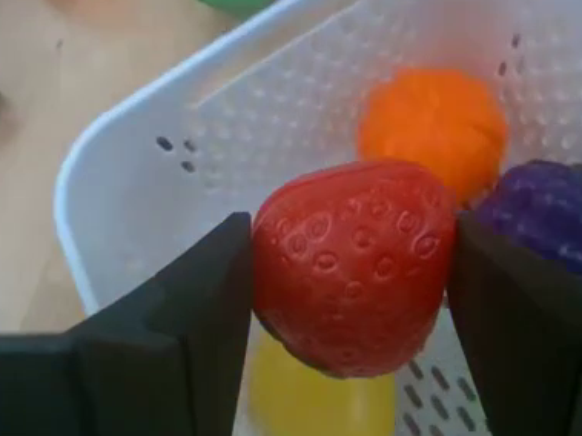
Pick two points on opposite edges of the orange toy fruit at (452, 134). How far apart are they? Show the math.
Real size ≈ 5.1 cm
Edge pixels: (370, 92), (503, 161)
Apparent size = √((503 - 370)² + (161 - 92)²) = 150 px
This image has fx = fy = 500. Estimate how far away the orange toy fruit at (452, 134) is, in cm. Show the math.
Depth = focal length × real size / apparent size = 500 × 5.1 / 150 = 17.0 cm
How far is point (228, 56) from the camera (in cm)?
13.8
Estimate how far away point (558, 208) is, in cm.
14.0
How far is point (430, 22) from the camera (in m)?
0.166
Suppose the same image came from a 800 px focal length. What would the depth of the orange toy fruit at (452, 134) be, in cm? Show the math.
Depth = focal length × real size / apparent size = 800 × 5.1 / 150 = 27.2 cm
